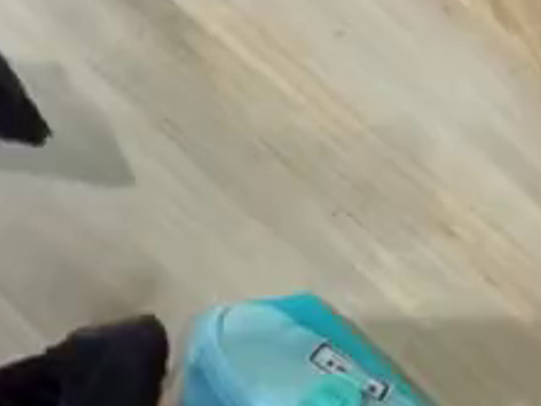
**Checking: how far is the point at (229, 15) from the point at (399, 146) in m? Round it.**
0.10 m

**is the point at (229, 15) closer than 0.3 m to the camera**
Nope

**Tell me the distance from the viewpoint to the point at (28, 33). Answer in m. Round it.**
0.43 m

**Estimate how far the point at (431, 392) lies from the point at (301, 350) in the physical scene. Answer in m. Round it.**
0.07 m

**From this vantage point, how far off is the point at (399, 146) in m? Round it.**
0.40 m

